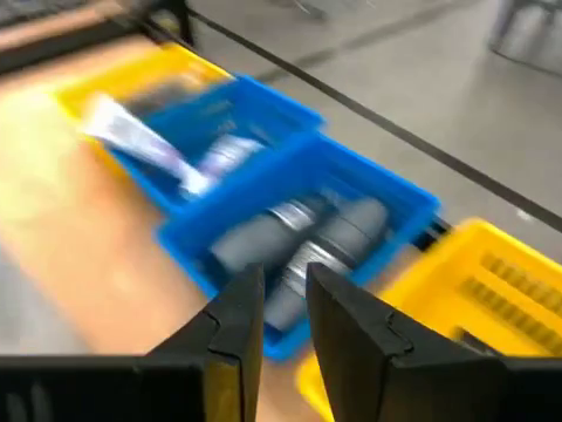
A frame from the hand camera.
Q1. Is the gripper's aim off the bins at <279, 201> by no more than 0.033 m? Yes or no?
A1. No

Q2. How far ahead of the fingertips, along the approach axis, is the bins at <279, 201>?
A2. 0.190 m

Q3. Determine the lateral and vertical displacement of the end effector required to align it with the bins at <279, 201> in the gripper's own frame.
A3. Right by 0.015 m / down by 0.042 m

